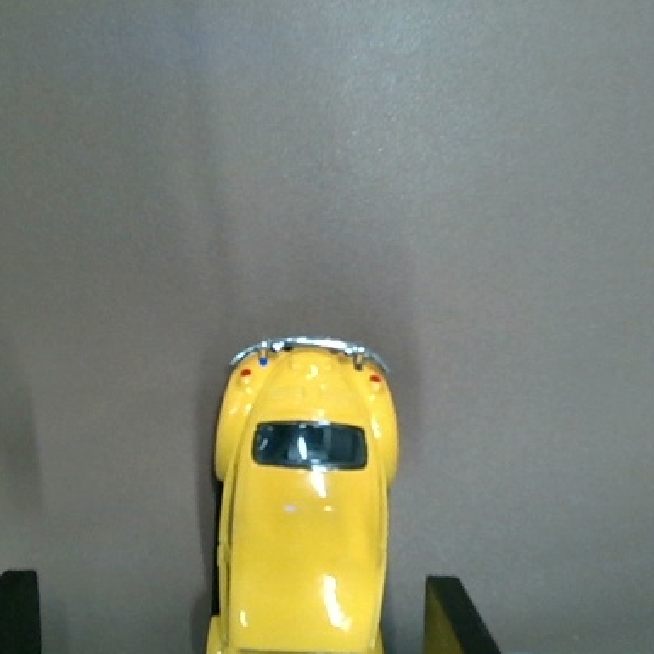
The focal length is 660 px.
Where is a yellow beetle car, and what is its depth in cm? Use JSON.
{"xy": [304, 459], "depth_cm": 15.2}
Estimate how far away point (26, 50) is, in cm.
17.0
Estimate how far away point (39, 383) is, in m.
0.18
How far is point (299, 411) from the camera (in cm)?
15.4
